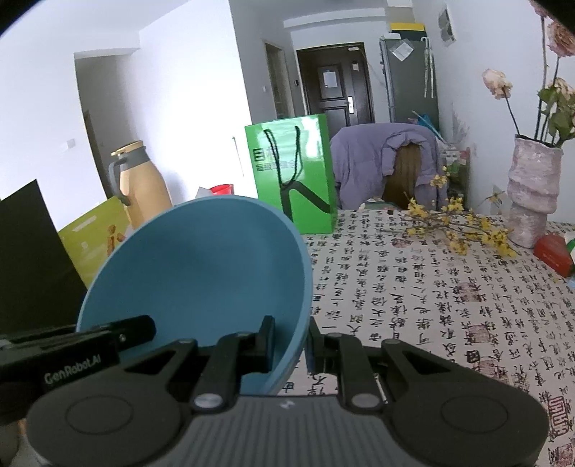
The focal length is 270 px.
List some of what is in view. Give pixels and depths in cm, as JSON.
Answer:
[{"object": "yellow flower sprigs", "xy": [496, 237], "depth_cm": 45.2}]

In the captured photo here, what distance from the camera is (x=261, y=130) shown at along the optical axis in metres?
0.568

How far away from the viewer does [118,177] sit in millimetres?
603

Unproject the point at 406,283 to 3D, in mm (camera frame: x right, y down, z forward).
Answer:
(214, 44, 450)

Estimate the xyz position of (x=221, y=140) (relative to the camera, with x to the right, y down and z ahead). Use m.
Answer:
(-0.805, -1.436, 2.930)

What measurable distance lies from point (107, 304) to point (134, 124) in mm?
4166

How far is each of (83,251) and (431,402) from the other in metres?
0.717

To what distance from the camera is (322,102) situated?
4.423 m

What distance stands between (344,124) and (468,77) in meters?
3.450

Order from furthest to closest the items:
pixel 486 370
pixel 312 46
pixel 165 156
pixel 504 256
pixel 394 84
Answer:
1. pixel 312 46
2. pixel 165 156
3. pixel 394 84
4. pixel 504 256
5. pixel 486 370

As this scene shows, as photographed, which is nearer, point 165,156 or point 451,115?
point 451,115

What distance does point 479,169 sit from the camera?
1.479 m

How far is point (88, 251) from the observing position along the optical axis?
1.754 feet

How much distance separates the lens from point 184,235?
0.586ft

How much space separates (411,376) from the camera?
0.208ft

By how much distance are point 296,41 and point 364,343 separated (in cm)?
541.5

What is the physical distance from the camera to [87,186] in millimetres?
2248

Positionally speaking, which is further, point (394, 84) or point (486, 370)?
point (394, 84)
